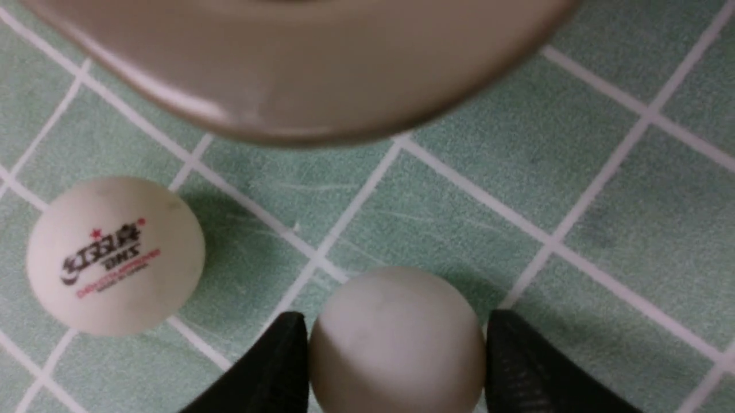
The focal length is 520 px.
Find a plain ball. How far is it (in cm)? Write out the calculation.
Position in the image: (397, 342)
Edge pixels: (310, 340), (483, 340)
Apparent size = 483 - 310 = 173 px
Real size: about 3.6 cm
Distance = focal length * real size / apparent size = 520 * 3.6 / 173 = 10.8 cm
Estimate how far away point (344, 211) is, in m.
0.14
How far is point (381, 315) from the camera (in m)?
0.10
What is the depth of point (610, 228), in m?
0.13
